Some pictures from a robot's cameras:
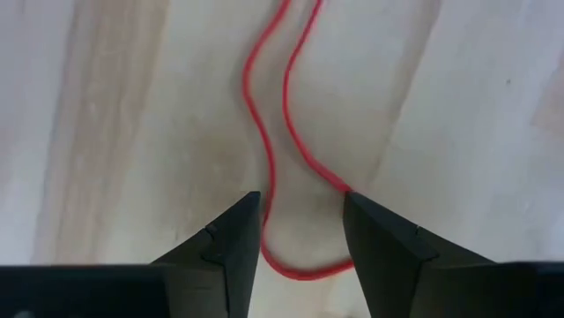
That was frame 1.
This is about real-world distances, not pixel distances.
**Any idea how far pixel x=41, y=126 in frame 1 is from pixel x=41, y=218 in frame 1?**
3.6 cm or so.

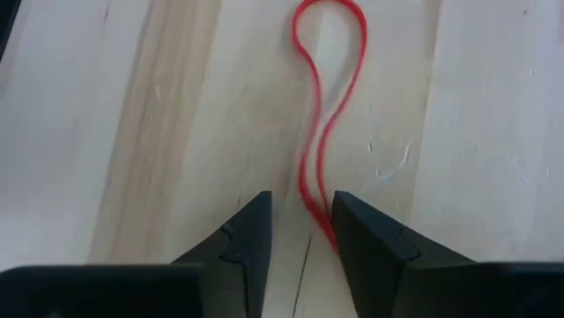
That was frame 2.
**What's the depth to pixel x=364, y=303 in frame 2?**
8.0 cm.

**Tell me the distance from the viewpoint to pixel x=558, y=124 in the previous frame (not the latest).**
9.7 cm.

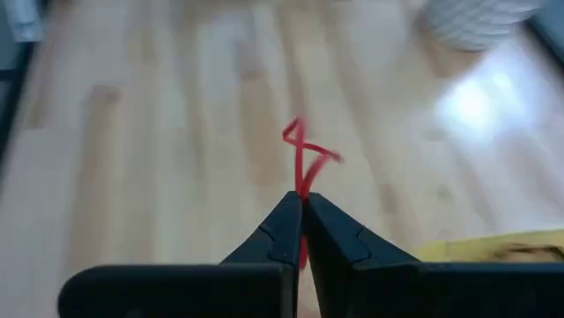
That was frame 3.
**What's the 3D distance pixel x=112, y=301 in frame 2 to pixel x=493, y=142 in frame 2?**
The distance is about 12.6 cm.

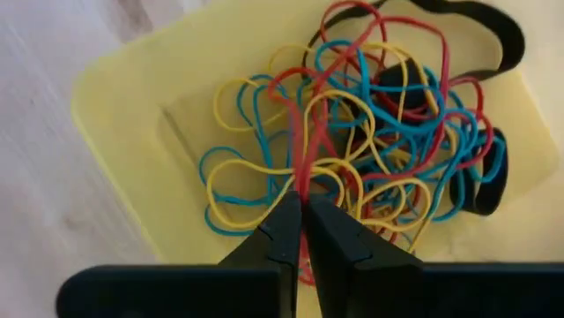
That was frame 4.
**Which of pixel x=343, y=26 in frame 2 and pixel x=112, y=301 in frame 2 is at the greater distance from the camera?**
It would be pixel x=343, y=26 in frame 2.

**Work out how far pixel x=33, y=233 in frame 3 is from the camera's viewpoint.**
I'd estimate 24.9 cm.

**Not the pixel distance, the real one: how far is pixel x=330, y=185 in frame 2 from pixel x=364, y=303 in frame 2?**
approx 4.1 cm

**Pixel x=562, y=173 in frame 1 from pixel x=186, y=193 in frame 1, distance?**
Close to 13.5 cm.

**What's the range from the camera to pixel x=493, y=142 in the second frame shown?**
Around 10.7 cm.

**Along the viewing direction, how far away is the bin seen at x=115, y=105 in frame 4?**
Somewhere near 16.9 cm.

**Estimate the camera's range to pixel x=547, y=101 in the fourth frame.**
Roughly 20.4 cm.

